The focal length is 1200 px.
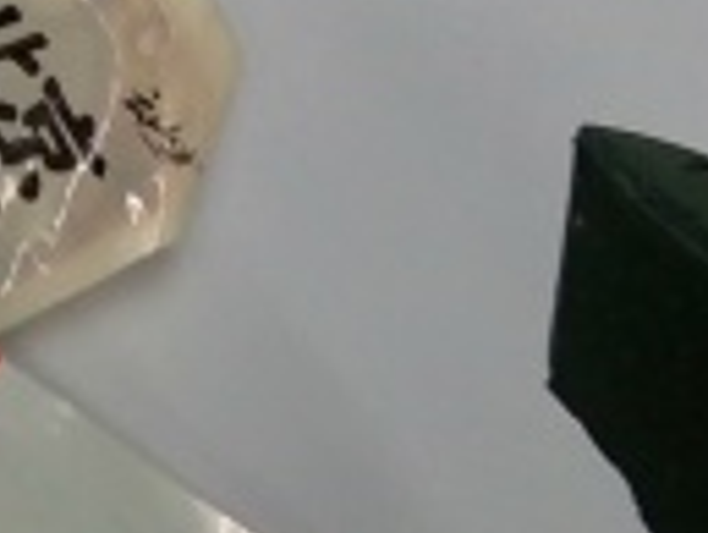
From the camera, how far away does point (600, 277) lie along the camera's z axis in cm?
9.8

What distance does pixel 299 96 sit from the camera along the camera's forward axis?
0.218 meters

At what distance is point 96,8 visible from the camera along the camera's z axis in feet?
0.659

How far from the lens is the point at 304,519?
18.8 cm

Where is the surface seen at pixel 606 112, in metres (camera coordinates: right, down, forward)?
(0.048, -0.030, 0.242)

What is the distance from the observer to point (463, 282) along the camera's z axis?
214 millimetres

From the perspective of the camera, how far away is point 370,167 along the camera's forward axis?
217mm

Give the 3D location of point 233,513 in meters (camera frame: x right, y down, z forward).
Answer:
(-0.019, 0.037, 0.184)

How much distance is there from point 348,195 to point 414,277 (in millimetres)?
18

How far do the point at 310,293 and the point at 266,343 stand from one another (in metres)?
0.012

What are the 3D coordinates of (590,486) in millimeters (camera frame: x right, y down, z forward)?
(37, 35, 207)

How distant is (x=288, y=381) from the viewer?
195 mm

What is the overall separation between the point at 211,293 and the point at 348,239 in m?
0.028

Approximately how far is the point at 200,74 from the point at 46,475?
7.7 cm

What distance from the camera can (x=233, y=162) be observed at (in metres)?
0.208

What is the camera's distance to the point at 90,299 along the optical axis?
7.42 inches
